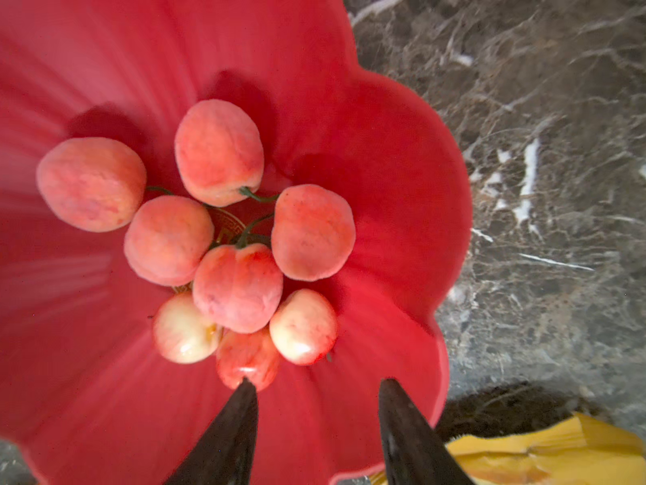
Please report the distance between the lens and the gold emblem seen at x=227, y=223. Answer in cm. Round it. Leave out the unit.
15
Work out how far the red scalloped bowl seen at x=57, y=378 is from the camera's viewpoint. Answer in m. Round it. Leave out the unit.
0.15
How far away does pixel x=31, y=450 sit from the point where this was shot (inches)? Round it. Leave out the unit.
5
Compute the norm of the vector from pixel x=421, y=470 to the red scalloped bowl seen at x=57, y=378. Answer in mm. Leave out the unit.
193
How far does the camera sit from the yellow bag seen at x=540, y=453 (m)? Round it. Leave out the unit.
0.16
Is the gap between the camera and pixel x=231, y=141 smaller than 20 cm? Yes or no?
yes
